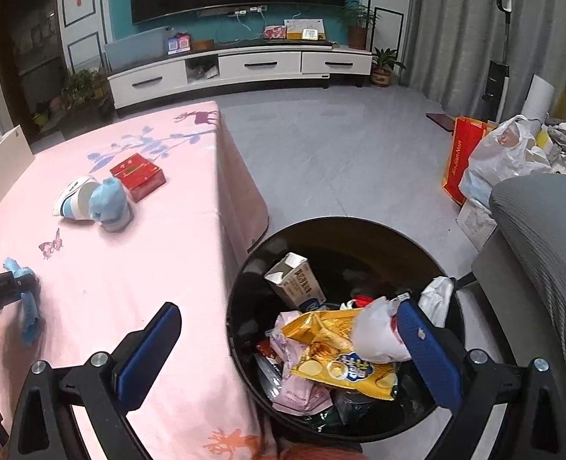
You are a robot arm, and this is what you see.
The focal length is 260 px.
**Question:** Is the spot at (244, 174) in excess of 27 centimetres from the lens?
1: Yes 2: No
**Answer:** 1: Yes

**Question:** how far between the spot at (95, 218) and the spot at (508, 158)
1: 46.7 centimetres 2: 187.0 centimetres 3: 93.4 centimetres
**Answer:** 3: 93.4 centimetres

**Question:** How far is the spot at (132, 329) located from the spot at (180, 178)?
1: 33.6 centimetres 2: 13.8 centimetres 3: 52.2 centimetres 4: 21.6 centimetres
**Answer:** 4: 21.6 centimetres

**Question:** which is nearer, the spot at (132, 329) or the spot at (122, 209)
1: the spot at (122, 209) 2: the spot at (132, 329)
**Answer:** 2: the spot at (132, 329)

